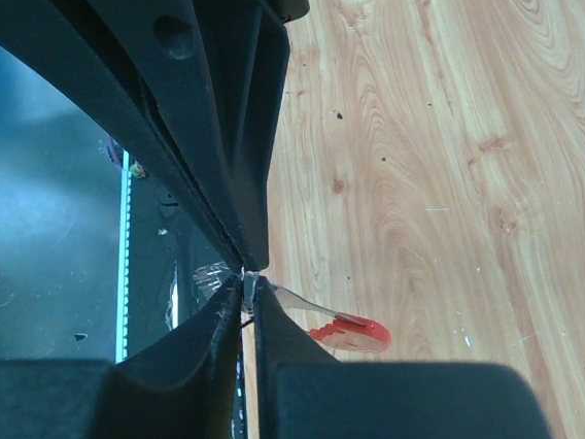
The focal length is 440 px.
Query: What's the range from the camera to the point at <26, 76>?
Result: 0.593 metres
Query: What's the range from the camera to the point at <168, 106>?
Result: 0.103 metres
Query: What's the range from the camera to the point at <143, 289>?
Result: 0.463 metres
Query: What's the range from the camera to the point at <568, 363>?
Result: 0.401 metres
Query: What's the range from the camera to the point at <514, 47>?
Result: 0.523 metres
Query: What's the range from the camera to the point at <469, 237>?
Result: 0.450 metres
